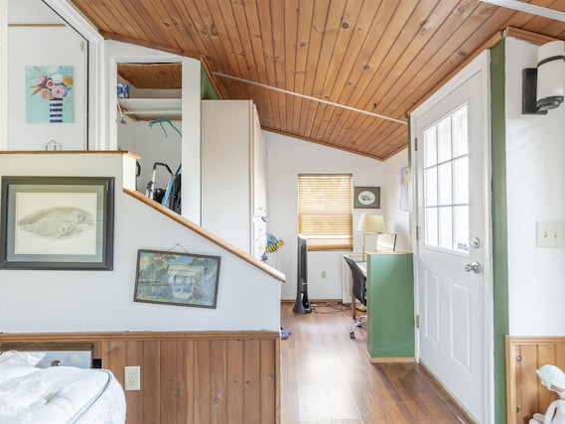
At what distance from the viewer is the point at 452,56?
173cm

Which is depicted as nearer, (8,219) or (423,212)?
(8,219)

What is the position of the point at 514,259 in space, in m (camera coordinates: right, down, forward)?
(1.11, 0.23, 1.47)

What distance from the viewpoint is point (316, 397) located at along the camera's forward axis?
6.69 ft

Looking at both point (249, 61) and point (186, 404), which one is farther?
point (249, 61)

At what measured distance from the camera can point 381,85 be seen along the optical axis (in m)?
2.22

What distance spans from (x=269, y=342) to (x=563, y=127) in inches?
64.9

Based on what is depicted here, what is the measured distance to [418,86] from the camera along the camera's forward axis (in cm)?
215

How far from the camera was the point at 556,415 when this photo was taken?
1291 millimetres

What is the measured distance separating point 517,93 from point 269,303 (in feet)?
4.94

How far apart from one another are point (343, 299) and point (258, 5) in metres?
3.54

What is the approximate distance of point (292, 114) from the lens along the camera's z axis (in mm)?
3360

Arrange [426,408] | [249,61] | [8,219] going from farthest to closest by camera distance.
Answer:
[249,61], [426,408], [8,219]

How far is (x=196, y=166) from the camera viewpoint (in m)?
2.35

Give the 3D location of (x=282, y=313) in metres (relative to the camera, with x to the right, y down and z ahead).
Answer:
(0.00, 1.25, 3.82)

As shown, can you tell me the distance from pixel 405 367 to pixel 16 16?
3.71 m

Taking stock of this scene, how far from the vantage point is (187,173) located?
7.69 ft

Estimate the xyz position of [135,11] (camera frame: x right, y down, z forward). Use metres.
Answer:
(-0.87, -1.20, 1.86)

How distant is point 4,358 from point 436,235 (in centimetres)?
241

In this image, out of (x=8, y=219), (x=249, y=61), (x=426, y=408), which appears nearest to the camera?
(x=8, y=219)

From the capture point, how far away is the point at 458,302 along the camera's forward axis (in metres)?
1.87

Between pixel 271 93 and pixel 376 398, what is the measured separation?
2.55 m

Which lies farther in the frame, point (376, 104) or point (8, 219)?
point (376, 104)
